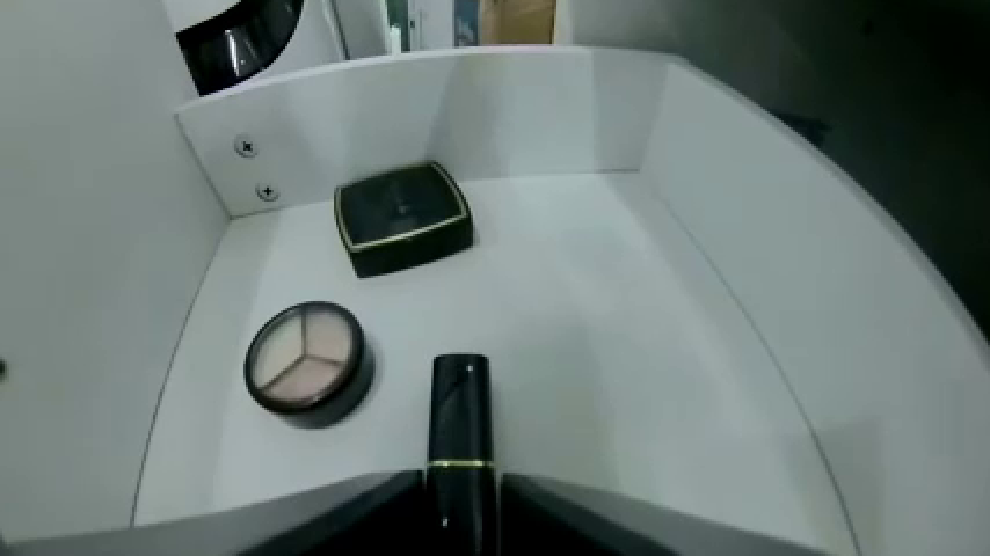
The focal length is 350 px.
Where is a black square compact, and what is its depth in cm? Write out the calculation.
Location: (399, 216)
Edges: (342, 235), (464, 200)
Size in pixels = sqrt((464 - 342)^2 + (235 - 200)^2) = 127 px
Physical size: about 6.3 cm
Distance from the camera = focal length * physical size / size in pixels = 350 * 6.3 / 127 = 17.4 cm
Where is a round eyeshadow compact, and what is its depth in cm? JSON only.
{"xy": [311, 360], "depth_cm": 12.5}
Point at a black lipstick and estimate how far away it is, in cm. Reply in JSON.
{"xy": [460, 425], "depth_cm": 12.1}
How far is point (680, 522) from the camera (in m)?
0.067
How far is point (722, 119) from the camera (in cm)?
13.5
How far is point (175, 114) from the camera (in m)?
0.147
